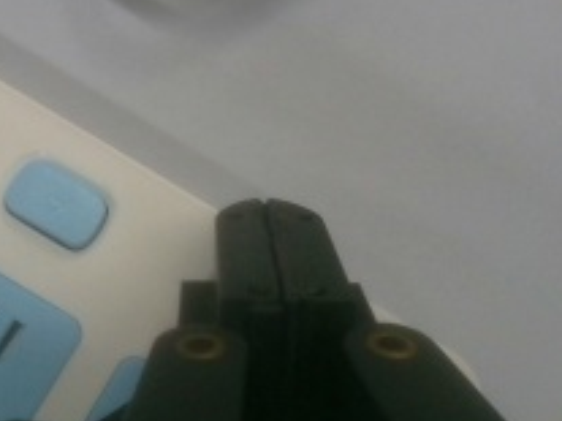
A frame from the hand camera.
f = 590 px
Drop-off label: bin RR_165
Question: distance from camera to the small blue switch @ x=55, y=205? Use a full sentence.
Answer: The camera is separated from the small blue switch @ x=55, y=205 by 10.3 centimetres.

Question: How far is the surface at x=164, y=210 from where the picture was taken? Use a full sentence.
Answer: The distance from the camera to the surface at x=164, y=210 is 11.0 centimetres.

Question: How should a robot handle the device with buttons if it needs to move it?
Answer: Grip it gently by its edges and avoid pressing the buttons.

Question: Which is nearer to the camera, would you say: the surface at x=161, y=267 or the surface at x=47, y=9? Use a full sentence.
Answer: Of the two, the surface at x=161, y=267 and the surface at x=47, y=9, the one nearest the camera is the surface at x=161, y=267.

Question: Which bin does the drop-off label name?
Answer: bin RR_165

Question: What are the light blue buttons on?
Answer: The light blue buttons are on a cream-white device.

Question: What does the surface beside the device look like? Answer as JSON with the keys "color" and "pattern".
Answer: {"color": "light grey", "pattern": "plain"}

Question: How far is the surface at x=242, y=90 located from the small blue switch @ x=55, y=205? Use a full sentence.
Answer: The direct distance between the surface at x=242, y=90 and the small blue switch @ x=55, y=205 works out to 6.5 centimetres.

